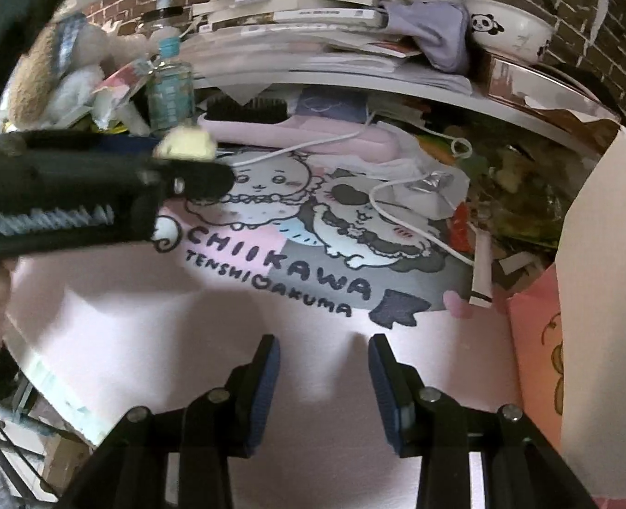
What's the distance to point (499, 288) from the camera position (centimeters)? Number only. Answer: 16.6
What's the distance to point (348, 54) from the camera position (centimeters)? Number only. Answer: 22.2
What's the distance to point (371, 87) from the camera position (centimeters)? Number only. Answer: 22.2
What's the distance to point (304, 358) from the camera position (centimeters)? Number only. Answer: 12.8
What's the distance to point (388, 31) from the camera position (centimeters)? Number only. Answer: 22.2
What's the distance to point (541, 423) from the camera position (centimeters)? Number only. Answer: 8.3
